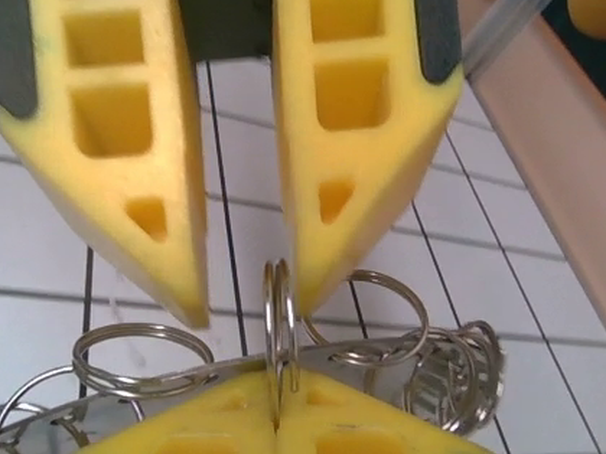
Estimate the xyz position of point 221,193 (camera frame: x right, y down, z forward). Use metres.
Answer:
(-0.064, -0.026, 0.442)

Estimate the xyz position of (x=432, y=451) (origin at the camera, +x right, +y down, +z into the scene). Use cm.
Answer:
(1.5, 2.6, 6.8)

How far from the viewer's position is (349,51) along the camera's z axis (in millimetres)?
81

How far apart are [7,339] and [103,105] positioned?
10.48 inches

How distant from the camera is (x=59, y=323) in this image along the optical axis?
1.047 feet

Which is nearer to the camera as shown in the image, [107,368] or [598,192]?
[107,368]

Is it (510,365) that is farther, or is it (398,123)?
(510,365)

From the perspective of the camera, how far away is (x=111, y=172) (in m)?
0.077

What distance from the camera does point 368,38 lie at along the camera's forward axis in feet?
0.296

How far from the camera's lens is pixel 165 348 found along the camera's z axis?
34.1 centimetres

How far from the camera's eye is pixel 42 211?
0.356 meters

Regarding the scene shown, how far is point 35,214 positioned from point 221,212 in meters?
0.134

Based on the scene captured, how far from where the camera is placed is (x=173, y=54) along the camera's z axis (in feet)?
0.261

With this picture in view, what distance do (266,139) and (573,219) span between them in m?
0.397

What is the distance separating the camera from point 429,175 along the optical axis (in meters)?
0.604

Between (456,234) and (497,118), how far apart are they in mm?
311

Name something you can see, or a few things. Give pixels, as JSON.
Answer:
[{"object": "keyring", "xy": [276, 307]}]

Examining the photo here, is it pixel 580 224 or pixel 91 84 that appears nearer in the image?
pixel 91 84
